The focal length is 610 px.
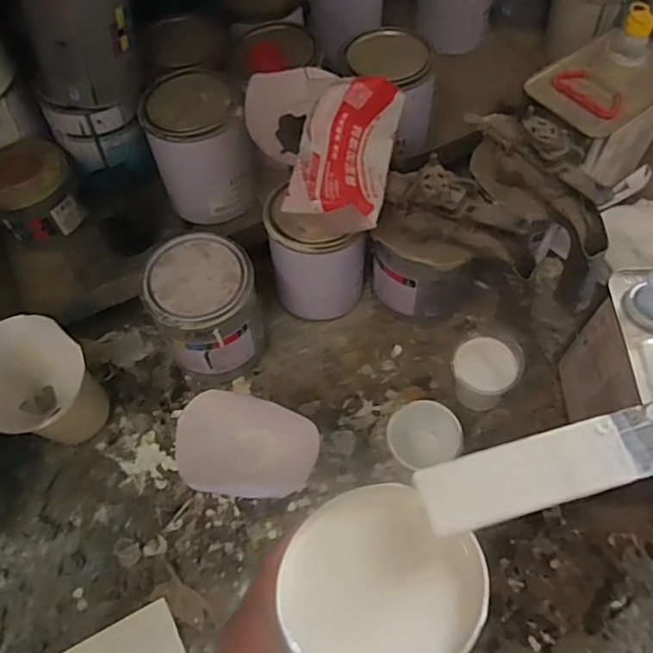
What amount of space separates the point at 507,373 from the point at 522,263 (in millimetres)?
108

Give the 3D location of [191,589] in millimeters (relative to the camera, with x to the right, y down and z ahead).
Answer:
(-127, 248, 574)

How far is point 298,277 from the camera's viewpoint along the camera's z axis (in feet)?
2.141

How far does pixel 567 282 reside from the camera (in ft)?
2.115

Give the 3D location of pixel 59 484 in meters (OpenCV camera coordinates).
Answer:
(-0.276, 0.163, 0.627)

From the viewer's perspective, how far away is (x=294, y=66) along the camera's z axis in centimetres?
65.2

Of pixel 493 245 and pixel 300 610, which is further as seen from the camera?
pixel 493 245

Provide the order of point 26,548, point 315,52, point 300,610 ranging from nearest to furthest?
1. point 300,610
2. point 26,548
3. point 315,52

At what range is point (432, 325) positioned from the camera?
0.686m

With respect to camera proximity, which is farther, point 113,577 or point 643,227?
point 643,227

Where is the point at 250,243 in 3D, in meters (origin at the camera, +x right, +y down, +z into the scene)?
(-0.087, -0.095, 0.692)

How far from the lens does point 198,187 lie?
26.55 inches

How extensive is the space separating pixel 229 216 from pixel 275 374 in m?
0.189

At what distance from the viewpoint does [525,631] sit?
1.826 feet

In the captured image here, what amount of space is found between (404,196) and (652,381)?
27.7 cm

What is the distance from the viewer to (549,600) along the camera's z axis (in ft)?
1.859

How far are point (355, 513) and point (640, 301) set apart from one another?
368mm

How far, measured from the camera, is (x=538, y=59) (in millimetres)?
854

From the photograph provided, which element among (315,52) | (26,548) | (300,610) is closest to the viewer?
(300,610)

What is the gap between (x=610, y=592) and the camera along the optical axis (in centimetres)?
56.9

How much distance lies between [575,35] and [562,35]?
0.019 metres

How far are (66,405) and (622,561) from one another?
548 millimetres

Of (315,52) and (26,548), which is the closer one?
(26,548)
